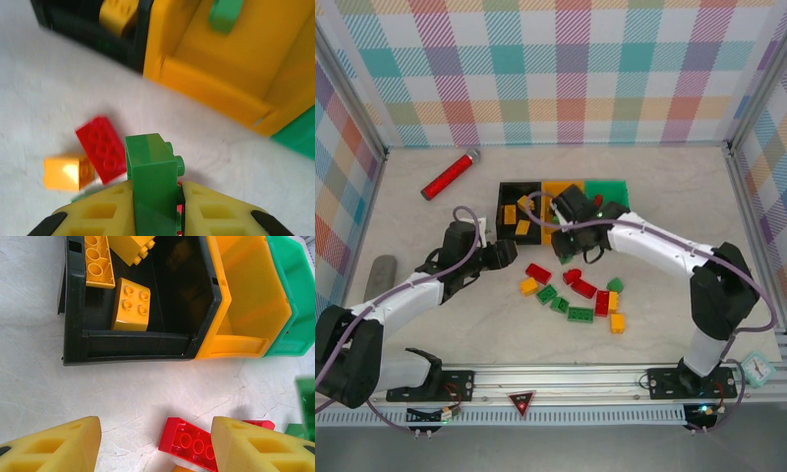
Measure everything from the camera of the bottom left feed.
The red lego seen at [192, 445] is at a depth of 0.178 m.
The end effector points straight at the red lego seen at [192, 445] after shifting 0.034 m right and 0.081 m down.
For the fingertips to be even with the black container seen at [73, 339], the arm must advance 0.050 m.
